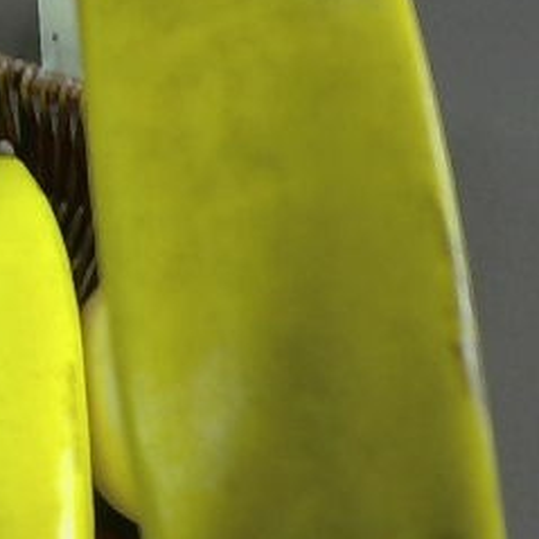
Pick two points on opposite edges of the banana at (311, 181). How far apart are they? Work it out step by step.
Physical size ≈ 3.7 cm
Opposite edges: (96, 214), (446, 161)
Size in pixels = √((446 − 96)² + (214 − 161)²) = 354 px
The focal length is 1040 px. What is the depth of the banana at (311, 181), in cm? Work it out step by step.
Depth = focal length × physical size / size in pixels = 1040 × 3.7 / 354 = 10.9 cm
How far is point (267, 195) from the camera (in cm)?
10.1
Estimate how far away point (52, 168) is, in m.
0.334
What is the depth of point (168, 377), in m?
0.104
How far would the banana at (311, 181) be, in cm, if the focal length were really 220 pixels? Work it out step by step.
Depth = focal length × physical size / size in pixels = 220 × 3.7 / 354 = 2.3 cm
